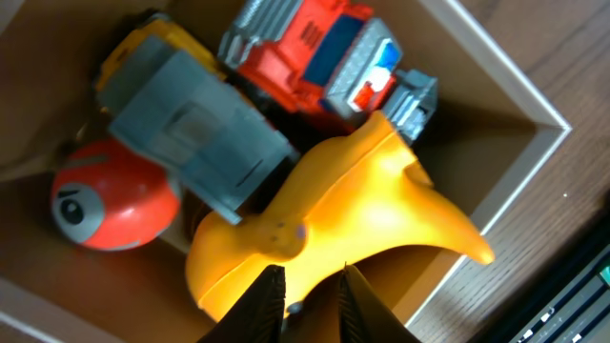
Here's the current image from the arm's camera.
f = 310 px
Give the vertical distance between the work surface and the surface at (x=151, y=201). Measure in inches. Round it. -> Approximately 2 inches
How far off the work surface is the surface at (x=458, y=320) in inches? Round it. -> Approximately 0 inches
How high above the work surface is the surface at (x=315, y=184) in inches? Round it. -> Approximately 3 inches
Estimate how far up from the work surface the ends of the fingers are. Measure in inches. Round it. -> Approximately 5 inches
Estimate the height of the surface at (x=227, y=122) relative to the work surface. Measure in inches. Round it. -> Approximately 3 inches
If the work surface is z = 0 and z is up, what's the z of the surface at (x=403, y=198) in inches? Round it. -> Approximately 4 inches
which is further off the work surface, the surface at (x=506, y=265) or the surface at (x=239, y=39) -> The surface at (x=239, y=39)
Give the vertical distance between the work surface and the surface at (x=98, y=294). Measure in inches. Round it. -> Approximately 3 inches
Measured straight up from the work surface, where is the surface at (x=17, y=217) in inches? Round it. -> Approximately 2 inches
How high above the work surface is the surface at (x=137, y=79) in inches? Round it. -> Approximately 3 inches
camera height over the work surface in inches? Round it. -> Approximately 8 inches
